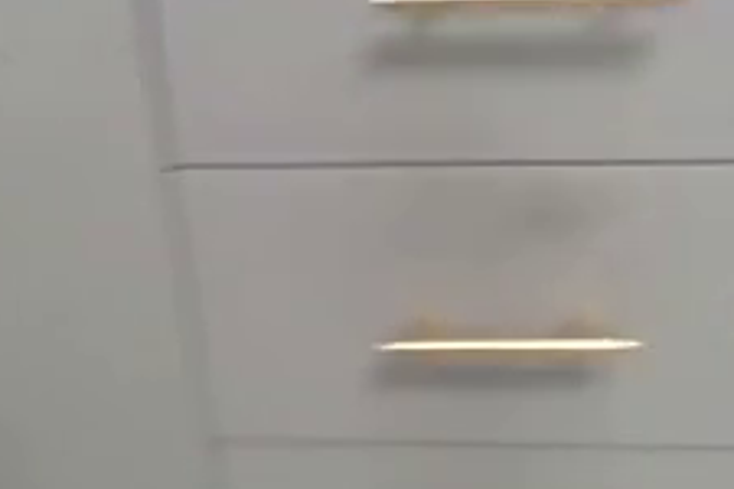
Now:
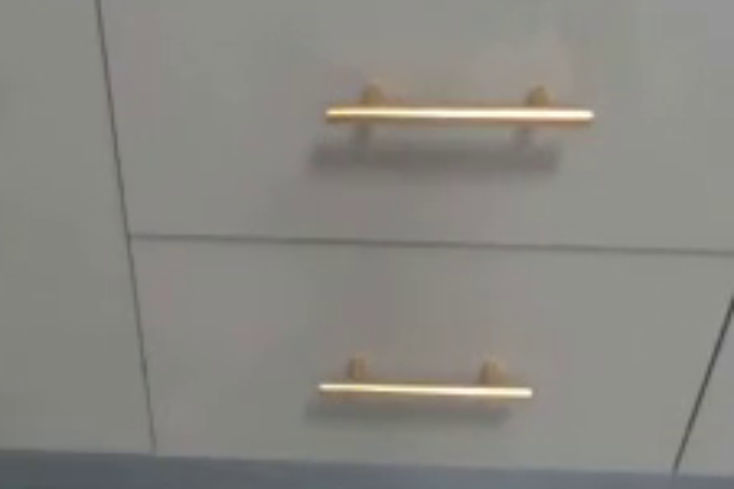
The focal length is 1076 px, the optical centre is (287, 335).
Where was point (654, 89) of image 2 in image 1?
[685, 315]
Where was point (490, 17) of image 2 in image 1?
[533, 261]
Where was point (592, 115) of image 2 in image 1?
[629, 341]
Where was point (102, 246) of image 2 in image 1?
[186, 447]
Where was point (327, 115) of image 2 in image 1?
[388, 343]
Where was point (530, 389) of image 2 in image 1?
out of view
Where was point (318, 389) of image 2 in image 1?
out of view
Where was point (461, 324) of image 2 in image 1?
out of view
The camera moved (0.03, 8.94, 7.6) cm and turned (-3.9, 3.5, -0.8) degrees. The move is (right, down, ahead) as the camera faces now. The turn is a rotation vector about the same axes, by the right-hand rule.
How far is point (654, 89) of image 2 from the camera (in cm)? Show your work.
Same point in image 1: (685, 315)
Lens distortion: small
With the camera's turn undone = (685, 315) rotated by (3.9, -3.5, 0.8) degrees = (614, 248)
Parallax in y = 248 - 89 = 159 px
Pixels from centre = 248 - 335 = -87 px
Depth = (focal length * move down - pixels from centre * move ahead) / parallax = (1076 * 8.94 - (-87) * 7.6) / 159 = (9619.44 - (-661.2)) / 159 = 10280.64 / 159 = 64.7 cm
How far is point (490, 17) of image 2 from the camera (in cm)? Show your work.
Same point in image 1: (533, 261)
Lens distortion: small
With the camera's turn undone = (533, 261) rotated by (3.9, -3.5, 0.8) degrees = (468, 191)
Parallax in y = 191 - 17 = 174 px
Pixels from centre = 191 - 335 = -144 px
Depth = (focal length * move down - pixels from centre * move ahead) / parallax = (1076 * 8.94 - (-144) * 7.6) / 174 = (9619.44 - (-1094.4)) / 174 = 10713.84 / 174 = 61.6 cm
